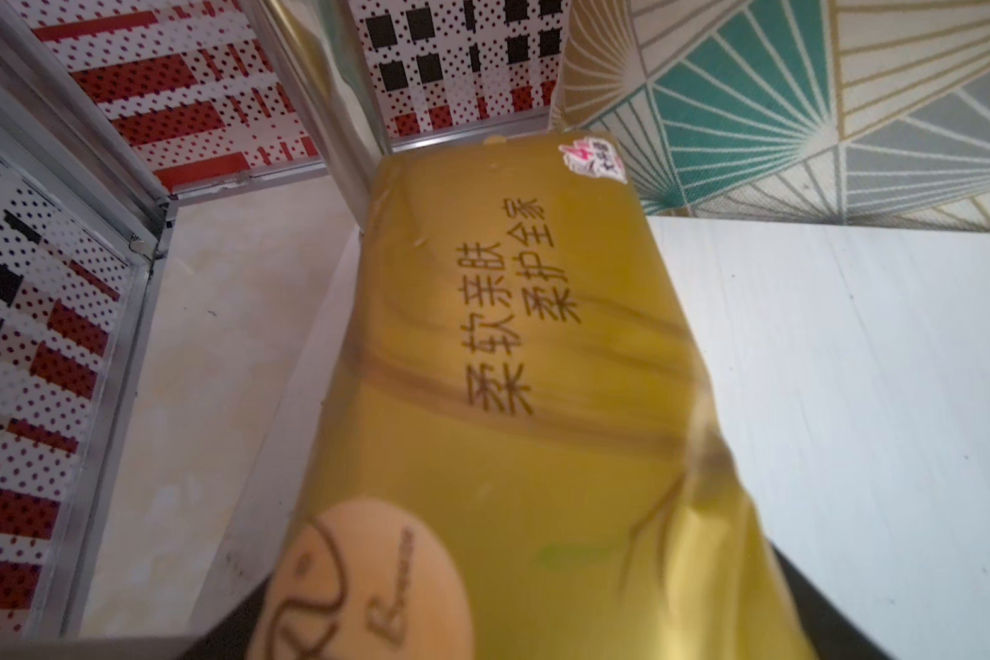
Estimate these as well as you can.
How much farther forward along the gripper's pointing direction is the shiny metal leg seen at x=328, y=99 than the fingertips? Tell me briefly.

Around 9.5 cm to go.

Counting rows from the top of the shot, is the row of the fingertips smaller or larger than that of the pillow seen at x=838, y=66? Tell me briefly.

The row number is larger for the fingertips.

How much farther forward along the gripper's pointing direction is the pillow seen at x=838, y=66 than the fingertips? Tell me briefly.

Around 10.0 cm to go.

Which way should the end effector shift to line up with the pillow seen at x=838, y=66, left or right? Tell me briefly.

Right, that's it.

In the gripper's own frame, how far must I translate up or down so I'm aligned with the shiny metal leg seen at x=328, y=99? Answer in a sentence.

Go 7.3 cm up.

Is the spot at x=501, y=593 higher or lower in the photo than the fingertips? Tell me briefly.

The spot at x=501, y=593 is lower in the photo.

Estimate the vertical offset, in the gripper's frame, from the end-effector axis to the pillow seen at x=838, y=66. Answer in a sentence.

Shift 8.3 cm up.

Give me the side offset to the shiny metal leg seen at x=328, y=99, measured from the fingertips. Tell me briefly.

Approximately 7.1 cm to the left.

